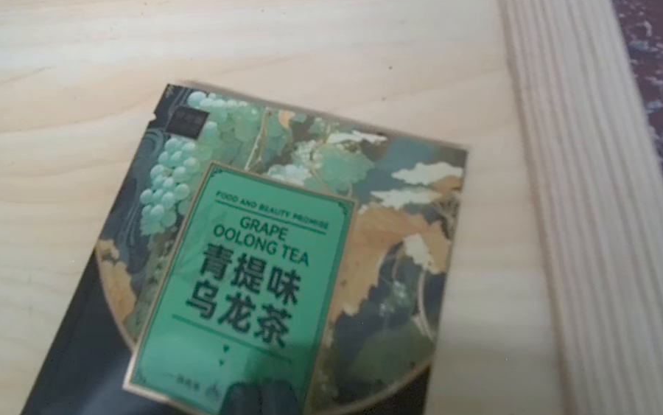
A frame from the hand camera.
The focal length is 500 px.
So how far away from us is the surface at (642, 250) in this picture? ~11.4 centimetres
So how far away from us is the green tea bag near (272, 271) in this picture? ~11.2 centimetres
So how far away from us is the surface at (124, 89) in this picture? ~14.1 centimetres
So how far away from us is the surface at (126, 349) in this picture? ~10.8 centimetres
